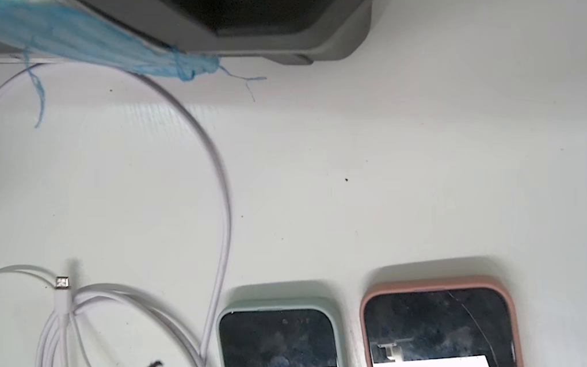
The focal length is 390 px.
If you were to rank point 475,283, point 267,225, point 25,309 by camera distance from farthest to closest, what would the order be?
point 25,309, point 267,225, point 475,283

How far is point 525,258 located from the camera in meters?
0.187

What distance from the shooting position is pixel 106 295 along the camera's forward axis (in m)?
0.265

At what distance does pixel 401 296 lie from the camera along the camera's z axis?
0.198 m

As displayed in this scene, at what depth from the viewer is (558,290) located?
0.185 m

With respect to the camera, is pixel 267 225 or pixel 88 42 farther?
pixel 267 225

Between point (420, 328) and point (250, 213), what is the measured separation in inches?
4.32

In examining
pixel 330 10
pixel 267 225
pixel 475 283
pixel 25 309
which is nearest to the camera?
pixel 330 10

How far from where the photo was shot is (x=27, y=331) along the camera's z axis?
293mm

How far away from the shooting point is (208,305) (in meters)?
0.244

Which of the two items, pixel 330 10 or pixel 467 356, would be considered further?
pixel 467 356

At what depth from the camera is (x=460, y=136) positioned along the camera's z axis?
19.2 centimetres

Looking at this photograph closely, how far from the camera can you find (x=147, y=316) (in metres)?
0.256

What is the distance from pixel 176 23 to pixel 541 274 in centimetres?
19.1

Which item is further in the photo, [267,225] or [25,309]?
[25,309]

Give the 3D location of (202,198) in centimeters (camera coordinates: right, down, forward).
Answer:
(-5.5, 0.9, 23.8)

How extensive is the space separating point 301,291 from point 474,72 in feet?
0.468

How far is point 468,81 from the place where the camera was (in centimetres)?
18.8

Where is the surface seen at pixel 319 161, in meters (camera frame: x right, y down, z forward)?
(0.015, -0.012, 0.214)

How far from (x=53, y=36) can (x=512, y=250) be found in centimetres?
20.5

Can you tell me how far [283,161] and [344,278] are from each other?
7.0 cm

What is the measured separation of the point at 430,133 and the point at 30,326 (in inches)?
12.05

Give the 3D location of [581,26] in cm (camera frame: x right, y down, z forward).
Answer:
(13.1, -6.7, 17.2)
